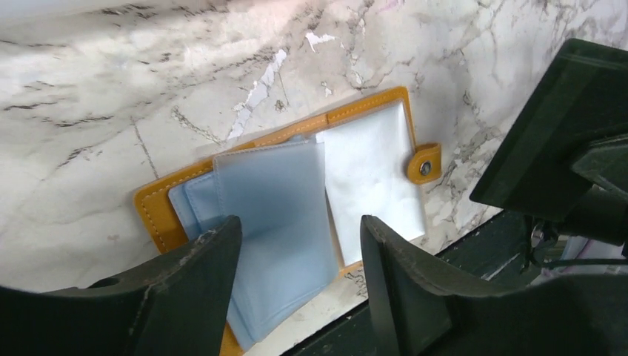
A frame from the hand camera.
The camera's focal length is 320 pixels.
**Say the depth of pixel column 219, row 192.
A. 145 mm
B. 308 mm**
A. 145 mm

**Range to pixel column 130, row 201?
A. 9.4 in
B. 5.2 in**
B. 5.2 in

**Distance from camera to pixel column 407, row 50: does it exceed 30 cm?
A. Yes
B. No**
B. No

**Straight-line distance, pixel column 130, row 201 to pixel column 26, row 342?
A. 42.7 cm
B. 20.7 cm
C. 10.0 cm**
C. 10.0 cm

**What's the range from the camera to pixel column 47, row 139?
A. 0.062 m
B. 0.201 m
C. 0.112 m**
C. 0.112 m

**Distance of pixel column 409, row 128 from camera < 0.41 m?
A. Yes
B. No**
A. Yes

